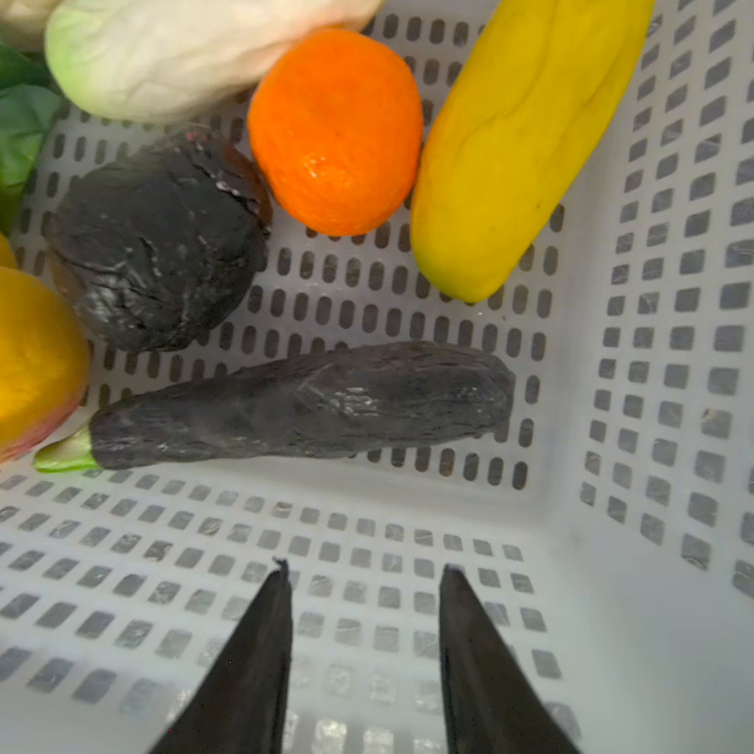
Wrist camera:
### Is the orange located at 337,115's pixel column index in the image lower than the dark wrinkled avocado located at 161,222's?
no

### If the arm adds an item to the right end of the row formed by the dark wrinkled avocado and the orange located at 337,115, which one does it go next to, the dark wrinkled avocado or the orange located at 337,115?
the orange

